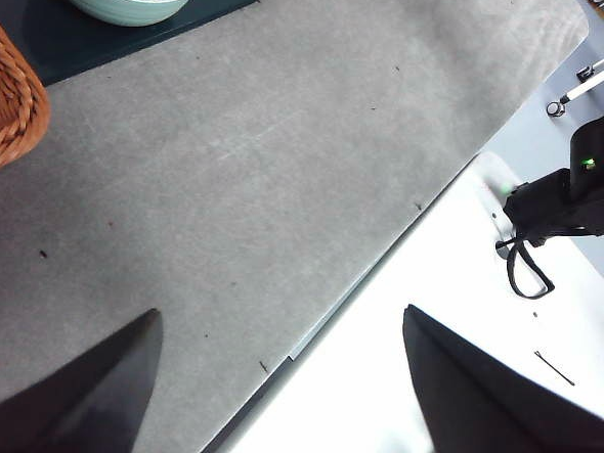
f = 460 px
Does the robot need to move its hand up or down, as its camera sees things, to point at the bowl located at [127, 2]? up
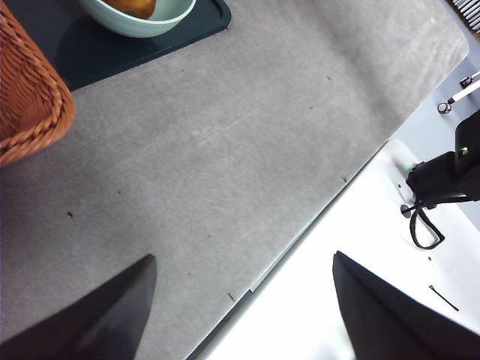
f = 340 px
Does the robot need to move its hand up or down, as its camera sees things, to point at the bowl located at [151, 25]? up
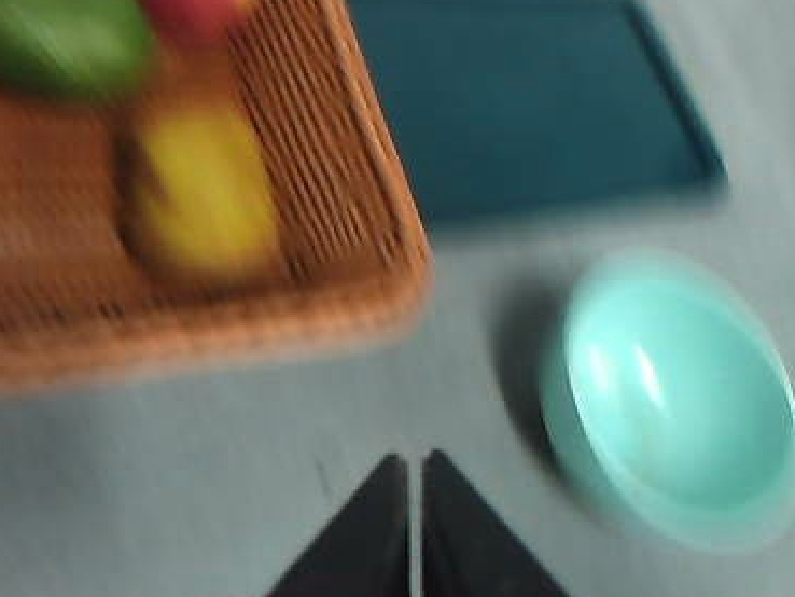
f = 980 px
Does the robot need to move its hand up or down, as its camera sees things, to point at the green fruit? up
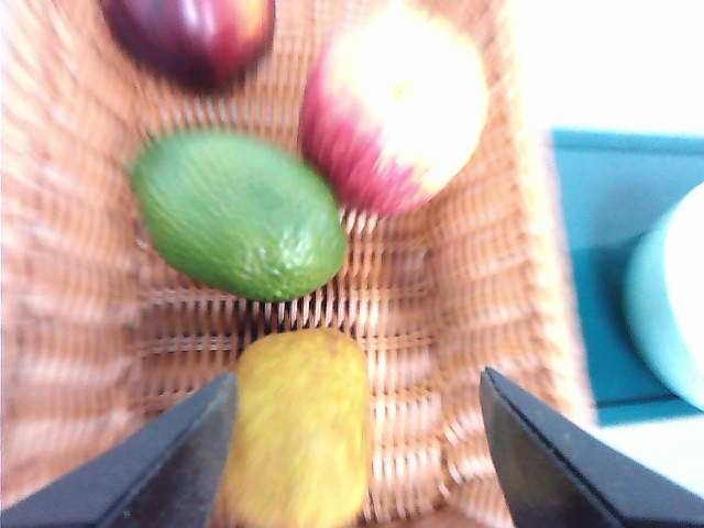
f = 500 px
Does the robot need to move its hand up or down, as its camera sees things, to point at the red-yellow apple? up
